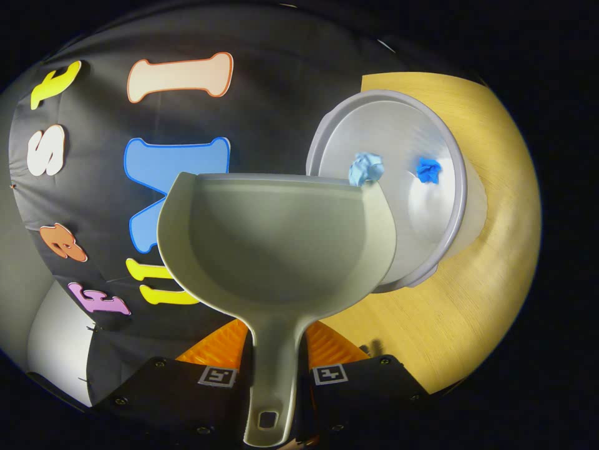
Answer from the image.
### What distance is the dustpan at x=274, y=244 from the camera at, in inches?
about 6.3in

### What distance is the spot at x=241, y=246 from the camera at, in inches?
about 6.2in

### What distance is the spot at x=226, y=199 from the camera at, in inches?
about 6.6in

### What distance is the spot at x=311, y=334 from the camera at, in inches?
about 4.2in

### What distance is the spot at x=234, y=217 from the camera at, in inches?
about 6.5in

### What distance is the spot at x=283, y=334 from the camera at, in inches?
about 4.1in

